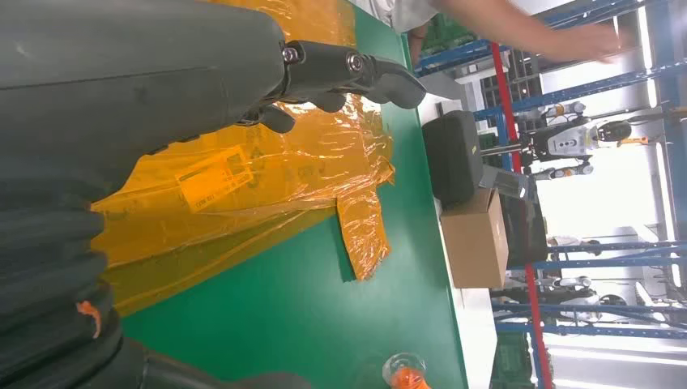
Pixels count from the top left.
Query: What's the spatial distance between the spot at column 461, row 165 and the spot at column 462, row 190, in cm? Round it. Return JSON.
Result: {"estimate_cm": 6}
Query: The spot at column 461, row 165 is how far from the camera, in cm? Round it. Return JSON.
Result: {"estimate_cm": 86}
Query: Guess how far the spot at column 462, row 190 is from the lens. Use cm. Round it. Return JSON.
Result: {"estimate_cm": 87}
